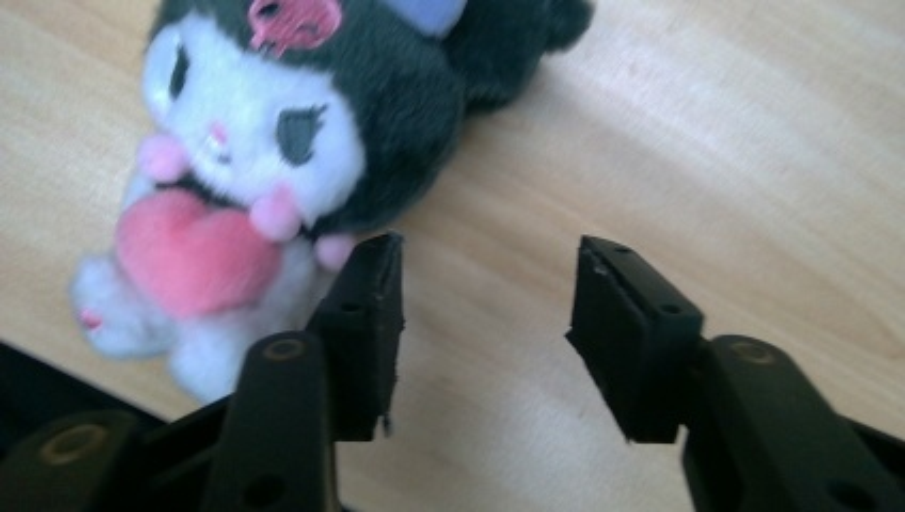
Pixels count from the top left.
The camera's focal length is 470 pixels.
is the red heart at [199, 261] more than 5 cm across
Answer:
no
To get the red heart at [199, 261] to the horizontal middle of the wrist-camera image, which way does it need to be moved sideways?
Answer:
right
Camera directions only: what left/right, up/down and forward/back move takes the plush at [312, 94] to the red heart at [199, 261]? Give it in cm.
Answer:
2.3 cm left, 3.2 cm down, 0.2 cm forward
